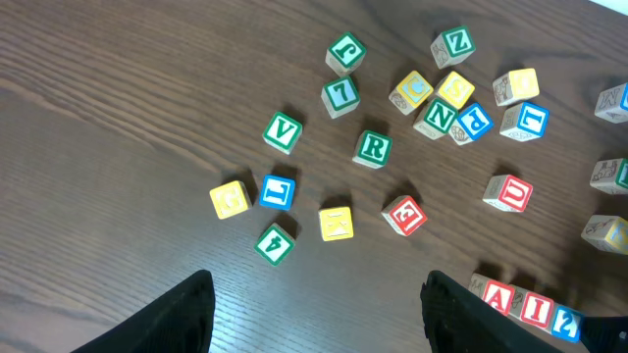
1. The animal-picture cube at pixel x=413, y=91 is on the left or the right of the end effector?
Right.
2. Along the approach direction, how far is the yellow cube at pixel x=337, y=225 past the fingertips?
19.0 centimeters.
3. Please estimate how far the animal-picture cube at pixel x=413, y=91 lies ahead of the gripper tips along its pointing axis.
26.2 centimeters.
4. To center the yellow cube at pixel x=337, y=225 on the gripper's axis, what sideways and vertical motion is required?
Right: 2.1 centimeters, down: 10.9 centimeters.
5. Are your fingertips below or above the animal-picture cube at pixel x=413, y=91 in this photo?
Below.
